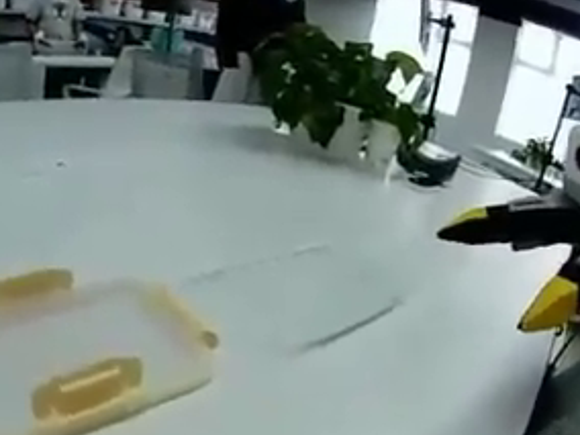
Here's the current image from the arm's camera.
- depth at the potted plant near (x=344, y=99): 87.0 centimeters
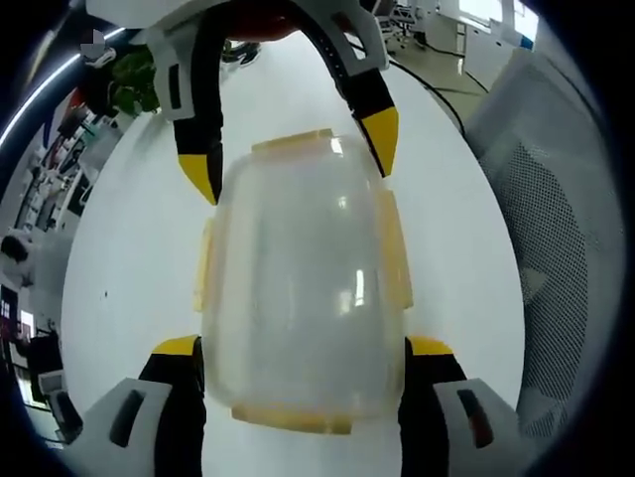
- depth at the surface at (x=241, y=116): 31.3 centimeters
